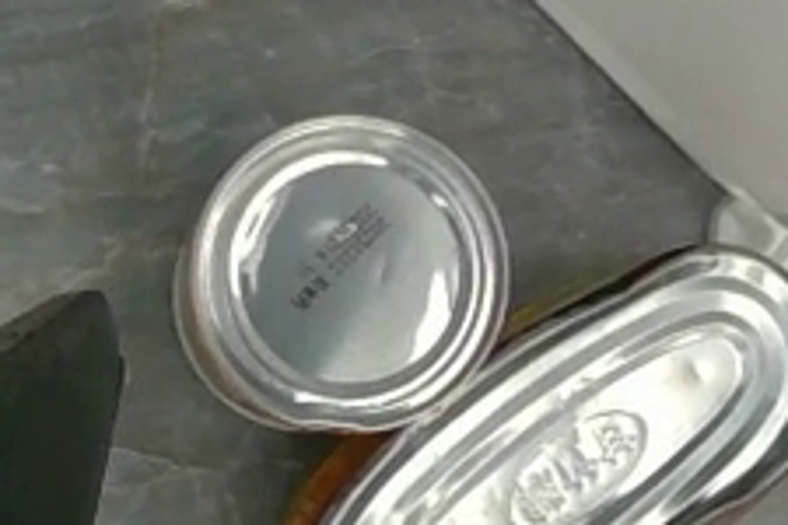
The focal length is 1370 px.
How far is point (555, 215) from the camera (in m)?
0.37
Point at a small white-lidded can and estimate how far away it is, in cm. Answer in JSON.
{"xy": [344, 253], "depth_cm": 27.7}
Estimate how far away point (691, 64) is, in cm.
33.1
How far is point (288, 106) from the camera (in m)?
0.35
